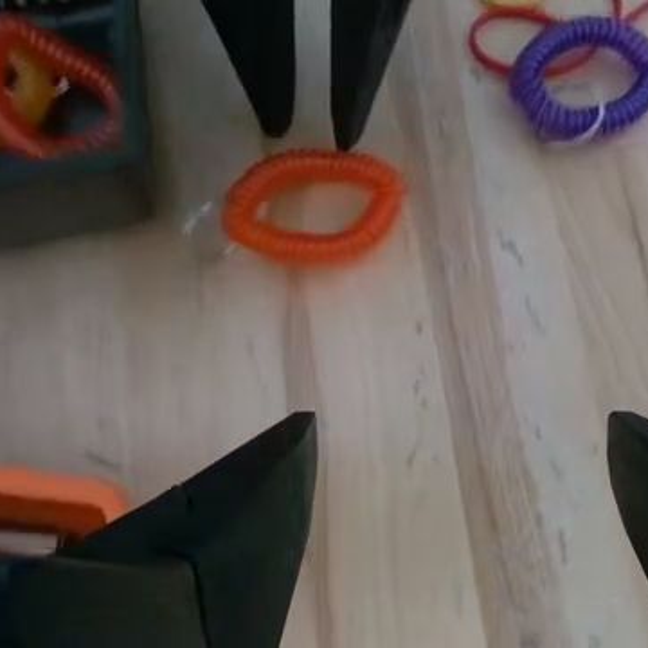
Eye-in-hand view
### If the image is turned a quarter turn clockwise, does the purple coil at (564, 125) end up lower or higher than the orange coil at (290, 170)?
Lower.

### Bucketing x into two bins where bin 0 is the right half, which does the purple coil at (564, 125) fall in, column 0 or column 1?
Column 0.

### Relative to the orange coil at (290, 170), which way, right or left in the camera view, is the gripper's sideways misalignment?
Right.

